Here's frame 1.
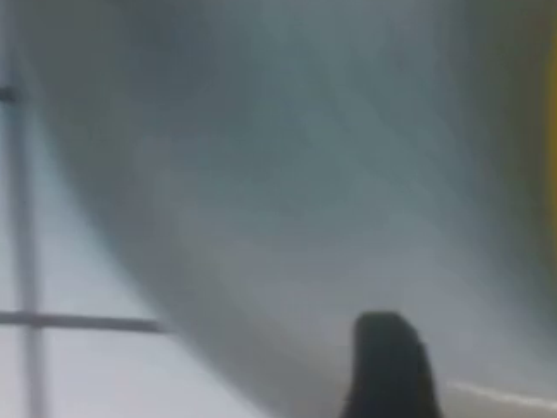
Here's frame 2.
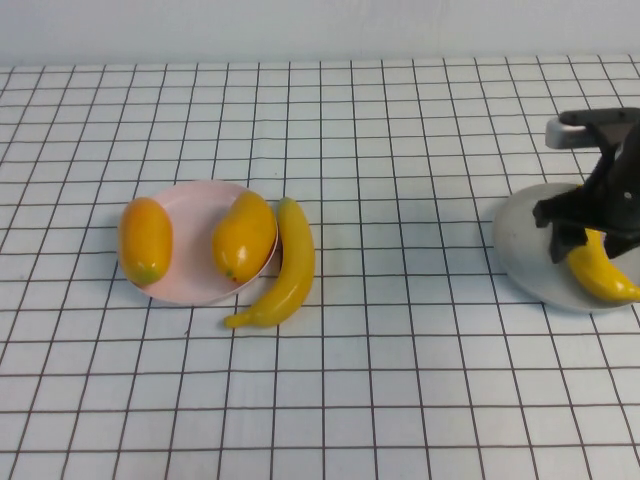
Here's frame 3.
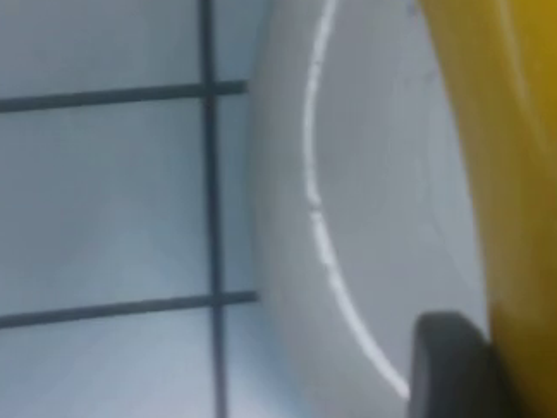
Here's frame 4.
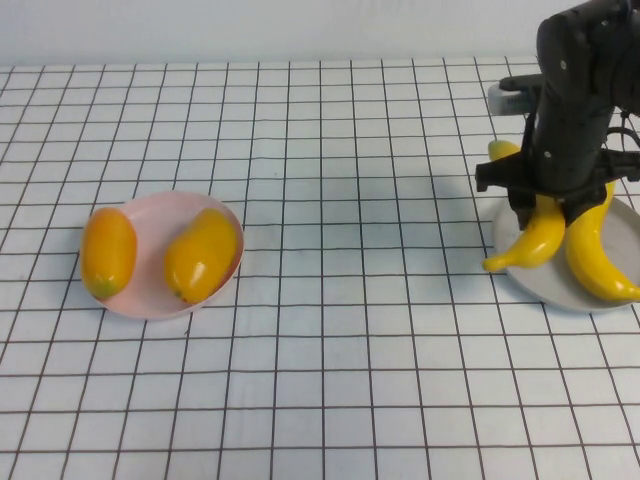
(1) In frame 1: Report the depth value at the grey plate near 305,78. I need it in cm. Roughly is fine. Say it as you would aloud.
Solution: seventeen centimetres
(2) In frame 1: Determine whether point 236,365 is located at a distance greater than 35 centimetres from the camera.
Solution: no
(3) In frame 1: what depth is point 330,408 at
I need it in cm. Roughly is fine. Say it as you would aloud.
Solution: eighteen centimetres
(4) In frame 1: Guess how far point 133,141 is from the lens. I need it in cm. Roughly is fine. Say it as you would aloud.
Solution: seventeen centimetres
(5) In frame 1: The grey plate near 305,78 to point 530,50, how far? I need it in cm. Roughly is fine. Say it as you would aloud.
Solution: four centimetres
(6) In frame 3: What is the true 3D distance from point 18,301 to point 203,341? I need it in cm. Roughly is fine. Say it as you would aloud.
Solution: four centimetres
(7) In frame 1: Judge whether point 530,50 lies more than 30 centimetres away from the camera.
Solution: no
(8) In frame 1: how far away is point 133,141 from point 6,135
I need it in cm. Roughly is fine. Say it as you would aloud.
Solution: two centimetres
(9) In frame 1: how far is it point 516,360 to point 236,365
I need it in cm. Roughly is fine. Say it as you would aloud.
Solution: five centimetres
